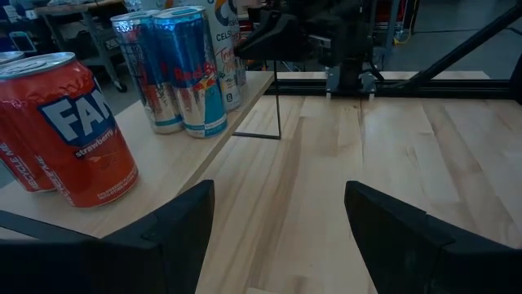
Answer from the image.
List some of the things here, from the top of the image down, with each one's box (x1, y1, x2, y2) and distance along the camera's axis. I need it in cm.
white Celsius can: [175, 0, 241, 112]; 29.0 cm
blue Red Bull can: [153, 6, 228, 138]; 24.3 cm
blue Red Bull can: [111, 10, 183, 134]; 26.3 cm
red Fanta can: [0, 52, 138, 207]; 17.8 cm
wooden shelf: [0, 71, 273, 238]; 27.9 cm
red Fanta can: [0, 108, 55, 193]; 22.8 cm

